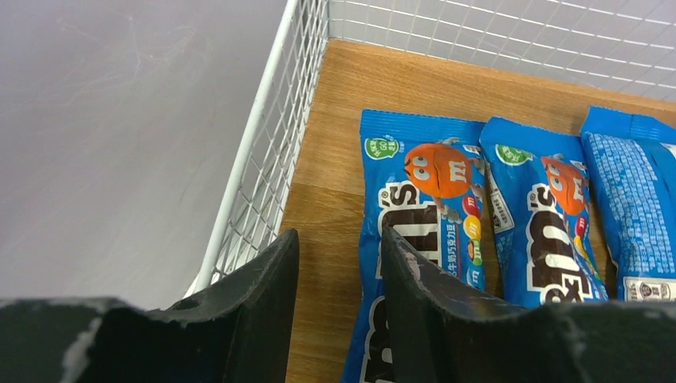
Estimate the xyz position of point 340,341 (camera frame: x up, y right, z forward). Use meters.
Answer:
(-0.065, -0.001, 0.150)

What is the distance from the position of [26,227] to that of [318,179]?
244 millimetres

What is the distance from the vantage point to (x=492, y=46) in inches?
7.56

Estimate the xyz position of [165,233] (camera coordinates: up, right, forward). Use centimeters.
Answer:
(-5.3, -22.9, 44.1)

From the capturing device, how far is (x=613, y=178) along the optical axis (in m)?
0.161

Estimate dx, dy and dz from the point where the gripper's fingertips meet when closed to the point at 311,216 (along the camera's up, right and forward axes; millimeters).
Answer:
(7, -14, 16)

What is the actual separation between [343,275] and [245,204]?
6.4 centimetres

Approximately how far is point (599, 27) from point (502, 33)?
0.046m

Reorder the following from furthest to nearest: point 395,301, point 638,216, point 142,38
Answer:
point 142,38 > point 638,216 > point 395,301

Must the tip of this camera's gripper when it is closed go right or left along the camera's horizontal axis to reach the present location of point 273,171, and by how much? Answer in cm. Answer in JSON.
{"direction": "left", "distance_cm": 2.6}

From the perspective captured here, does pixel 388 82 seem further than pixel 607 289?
Yes

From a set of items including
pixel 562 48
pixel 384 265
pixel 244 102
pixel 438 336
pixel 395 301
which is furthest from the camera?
pixel 244 102

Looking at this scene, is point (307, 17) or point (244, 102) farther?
point (244, 102)

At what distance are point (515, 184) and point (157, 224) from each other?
0.402m

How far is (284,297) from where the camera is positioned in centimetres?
10.7

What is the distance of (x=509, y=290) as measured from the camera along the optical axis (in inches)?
5.46

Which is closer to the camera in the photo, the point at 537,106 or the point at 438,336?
the point at 438,336

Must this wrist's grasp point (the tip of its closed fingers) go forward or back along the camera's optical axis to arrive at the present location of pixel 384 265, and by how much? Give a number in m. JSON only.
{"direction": "back", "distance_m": 0.021}

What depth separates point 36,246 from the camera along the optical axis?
0.272m

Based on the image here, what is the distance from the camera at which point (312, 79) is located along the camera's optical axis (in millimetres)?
178

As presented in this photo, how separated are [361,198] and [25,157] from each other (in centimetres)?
23.5

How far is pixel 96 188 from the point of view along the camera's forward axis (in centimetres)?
30.0

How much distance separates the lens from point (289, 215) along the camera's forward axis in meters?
0.166

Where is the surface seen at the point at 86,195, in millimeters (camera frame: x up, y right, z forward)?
(-2, -222, 294)

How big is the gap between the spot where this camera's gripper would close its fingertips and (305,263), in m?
0.023

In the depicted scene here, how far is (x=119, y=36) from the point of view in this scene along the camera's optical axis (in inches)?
10.01

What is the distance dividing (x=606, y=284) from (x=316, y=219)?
0.449 ft
